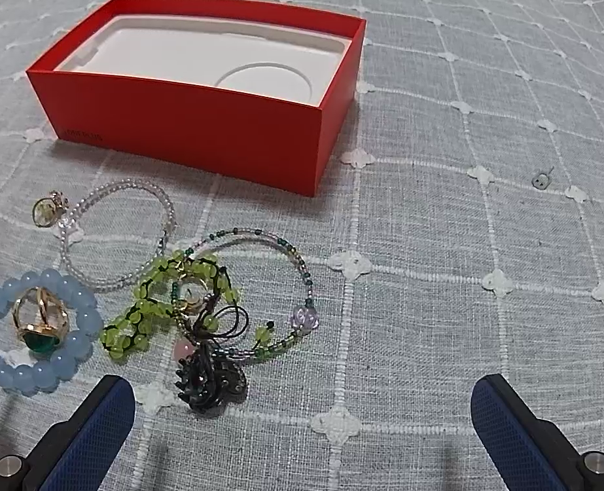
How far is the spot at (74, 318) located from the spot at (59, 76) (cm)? About 13.0 cm
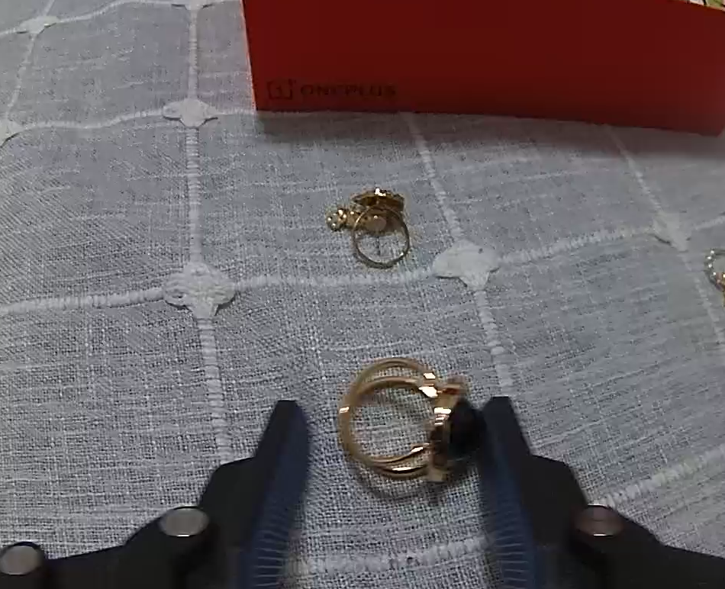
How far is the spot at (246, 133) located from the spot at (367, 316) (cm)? About 7.5 cm
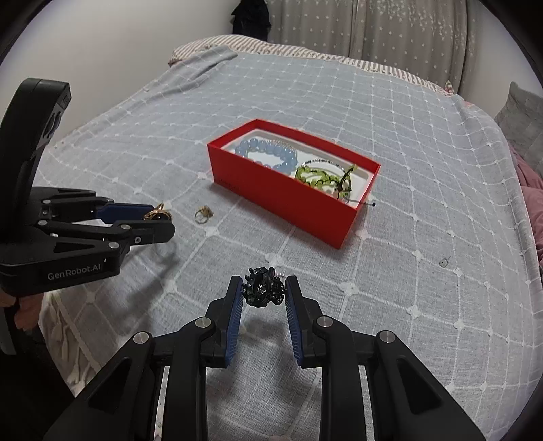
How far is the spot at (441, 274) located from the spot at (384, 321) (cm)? About 10.7 cm
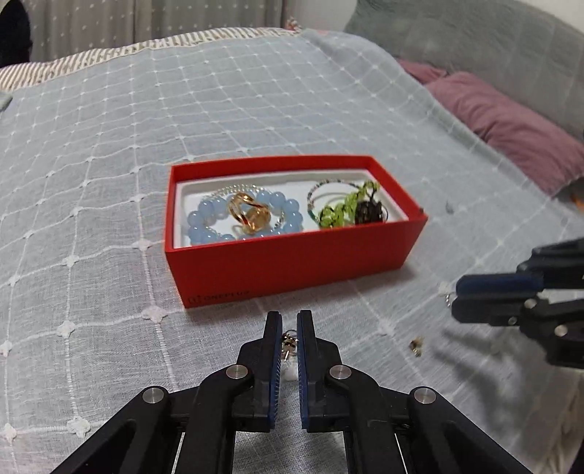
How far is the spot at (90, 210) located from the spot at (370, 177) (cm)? About 28.7 cm
